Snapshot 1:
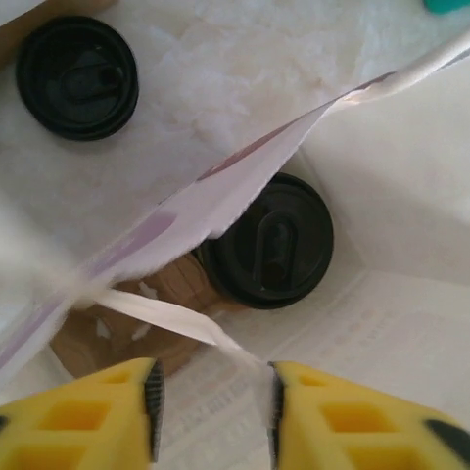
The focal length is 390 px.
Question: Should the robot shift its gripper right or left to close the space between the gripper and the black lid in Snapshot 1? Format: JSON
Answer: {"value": "left"}

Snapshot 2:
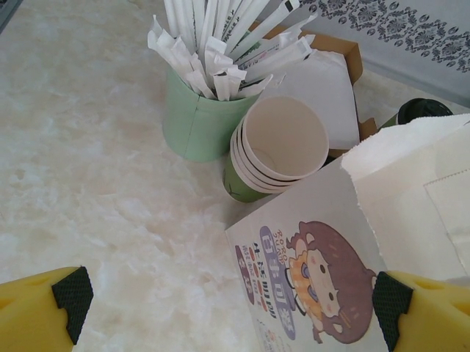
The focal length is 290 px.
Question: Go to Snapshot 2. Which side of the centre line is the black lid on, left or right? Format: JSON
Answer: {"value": "right"}

